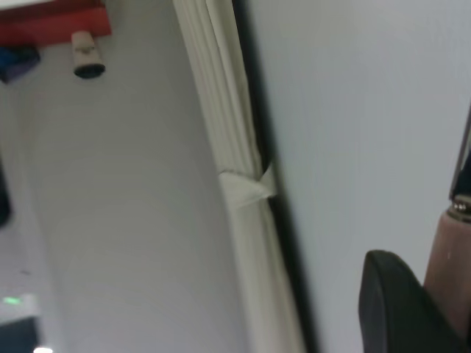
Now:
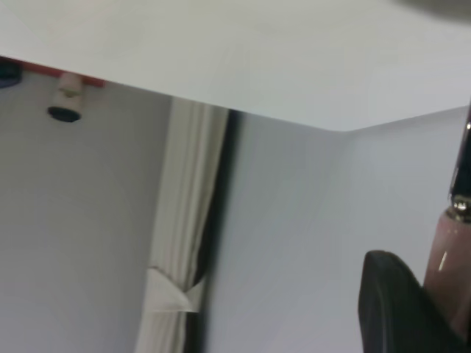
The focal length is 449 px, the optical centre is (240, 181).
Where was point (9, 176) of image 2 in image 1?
[70, 145]
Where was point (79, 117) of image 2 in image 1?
[103, 68]
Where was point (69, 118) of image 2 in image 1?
[95, 72]
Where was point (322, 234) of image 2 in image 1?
[354, 59]
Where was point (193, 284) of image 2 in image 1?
[262, 171]
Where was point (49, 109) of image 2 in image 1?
[75, 71]
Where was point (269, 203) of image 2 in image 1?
[299, 63]
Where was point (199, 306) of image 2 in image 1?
[276, 189]
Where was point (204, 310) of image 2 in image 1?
[282, 191]
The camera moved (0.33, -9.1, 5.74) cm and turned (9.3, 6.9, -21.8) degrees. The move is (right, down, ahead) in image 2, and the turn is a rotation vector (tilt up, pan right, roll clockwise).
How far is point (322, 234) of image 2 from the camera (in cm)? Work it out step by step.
Match in image 1: (354, 59)
Lens distortion: small
Without the rotation = (354, 59) rotated by (-9.3, -6.9, 21.8) degrees = (319, 173)
Parallax in y = 173 - 234 = -61 px
Pixels from centre = 173 - 181 = -8 px
Depth = (focal length · move down - pixels from centre · move ahead) / parallax = (449 · (-9.1) - (-8) · 5.74) / (-61) = (-4085.9 - (-45.92)) / (-61) = -4039.98 / (-61) = 66.2 cm
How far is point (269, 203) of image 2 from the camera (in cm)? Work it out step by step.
Match in image 1: (299, 63)
Lens distortion: small
Without the rotation = (299, 63) rotated by (-9.3, -6.9, 21.8) degrees = (270, 157)
Parallax in y = 157 - 203 = -46 px
Pixels from centre = 157 - 181 = -24 px
Depth = (focal length · move down - pixels from centre · move ahead) / parallax = (449 · (-9.1) - (-24) · 5.74) / (-46) = (-4085.9 - (-137.76)) / (-46) = -3948.14 / (-46) = 85.8 cm
